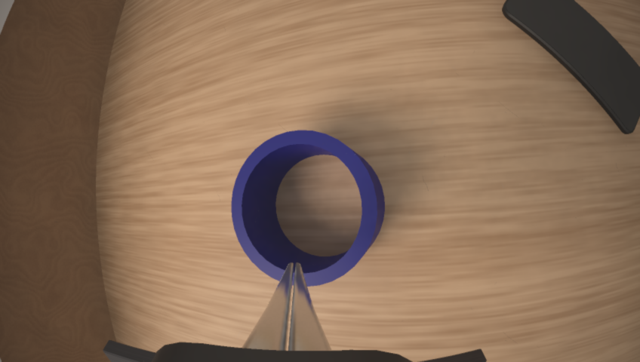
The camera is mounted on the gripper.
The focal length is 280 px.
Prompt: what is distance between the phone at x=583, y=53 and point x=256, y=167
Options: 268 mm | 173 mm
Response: 268 mm

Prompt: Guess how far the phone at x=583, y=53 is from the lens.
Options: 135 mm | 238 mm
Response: 135 mm

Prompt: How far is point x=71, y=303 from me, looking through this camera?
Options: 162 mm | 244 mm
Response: 244 mm

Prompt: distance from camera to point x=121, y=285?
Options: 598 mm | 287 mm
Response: 287 mm

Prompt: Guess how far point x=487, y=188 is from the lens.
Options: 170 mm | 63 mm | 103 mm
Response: 170 mm

